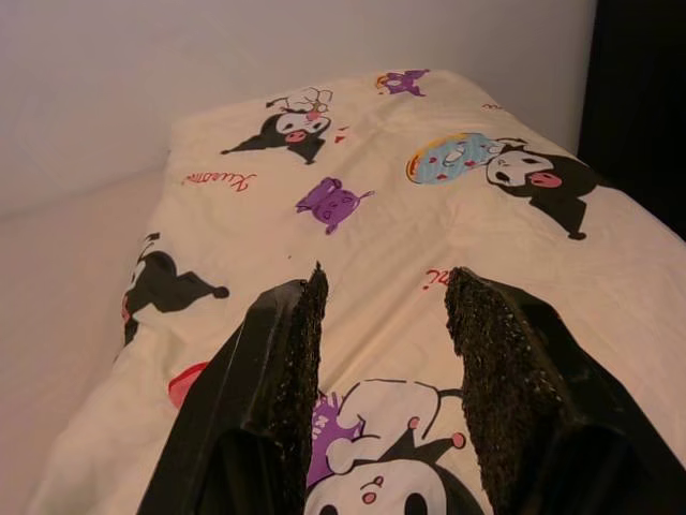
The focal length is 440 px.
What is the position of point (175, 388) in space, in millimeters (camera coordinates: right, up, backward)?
(-157, -127, -407)

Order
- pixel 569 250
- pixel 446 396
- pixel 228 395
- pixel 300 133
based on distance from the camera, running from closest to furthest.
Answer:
pixel 228 395 → pixel 446 396 → pixel 569 250 → pixel 300 133

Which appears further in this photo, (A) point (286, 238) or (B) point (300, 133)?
(B) point (300, 133)

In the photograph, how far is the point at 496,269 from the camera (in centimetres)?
45.4

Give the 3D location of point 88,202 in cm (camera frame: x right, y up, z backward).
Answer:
(-53.2, 10.7, -90.5)

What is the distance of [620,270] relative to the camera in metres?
0.422

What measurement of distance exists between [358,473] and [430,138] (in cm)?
52.3

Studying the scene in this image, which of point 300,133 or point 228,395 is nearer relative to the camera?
point 228,395

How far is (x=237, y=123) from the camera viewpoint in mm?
885

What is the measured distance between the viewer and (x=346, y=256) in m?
0.524

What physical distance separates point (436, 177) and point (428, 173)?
1.9cm

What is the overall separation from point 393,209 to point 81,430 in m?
0.414

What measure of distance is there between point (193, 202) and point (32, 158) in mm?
452

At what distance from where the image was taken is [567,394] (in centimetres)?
6.2

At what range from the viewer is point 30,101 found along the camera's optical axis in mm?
848

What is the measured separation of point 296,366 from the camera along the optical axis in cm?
7.5

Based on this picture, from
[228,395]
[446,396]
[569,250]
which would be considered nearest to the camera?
[228,395]

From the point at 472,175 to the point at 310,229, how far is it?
23.1 cm

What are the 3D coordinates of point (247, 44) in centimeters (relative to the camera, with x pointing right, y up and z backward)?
(-19.3, 41.8, -86.9)

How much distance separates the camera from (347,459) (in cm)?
33.3

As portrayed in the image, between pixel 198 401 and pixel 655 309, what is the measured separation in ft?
1.428

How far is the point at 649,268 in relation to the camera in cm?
41.9

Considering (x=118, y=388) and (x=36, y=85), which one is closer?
(x=118, y=388)
